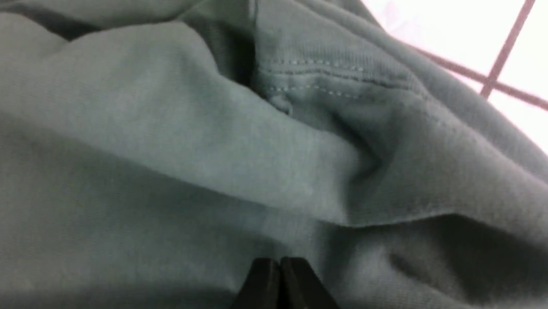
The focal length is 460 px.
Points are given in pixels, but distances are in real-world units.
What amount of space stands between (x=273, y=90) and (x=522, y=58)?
83 mm

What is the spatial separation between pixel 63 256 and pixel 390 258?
0.09 m

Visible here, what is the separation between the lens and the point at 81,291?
0.415ft

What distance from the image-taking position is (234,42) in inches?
4.77

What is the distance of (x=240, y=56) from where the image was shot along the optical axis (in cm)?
12.2

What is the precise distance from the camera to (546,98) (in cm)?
14.2

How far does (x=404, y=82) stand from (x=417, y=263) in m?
0.04

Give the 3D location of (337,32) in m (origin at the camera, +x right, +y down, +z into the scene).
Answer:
(0.015, -0.029, 0.111)

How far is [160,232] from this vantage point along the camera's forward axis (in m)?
0.12

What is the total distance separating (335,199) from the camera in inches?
4.55

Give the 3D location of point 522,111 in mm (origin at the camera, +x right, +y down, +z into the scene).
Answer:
(75, -13, 142)

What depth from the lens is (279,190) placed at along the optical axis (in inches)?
4.55

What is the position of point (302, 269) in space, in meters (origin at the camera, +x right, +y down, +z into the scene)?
(0.007, 0.026, 0.105)

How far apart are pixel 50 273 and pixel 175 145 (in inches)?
2.10

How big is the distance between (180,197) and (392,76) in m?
0.06

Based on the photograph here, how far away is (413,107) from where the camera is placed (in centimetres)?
10.8

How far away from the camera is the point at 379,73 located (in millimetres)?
111

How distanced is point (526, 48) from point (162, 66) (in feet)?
0.36
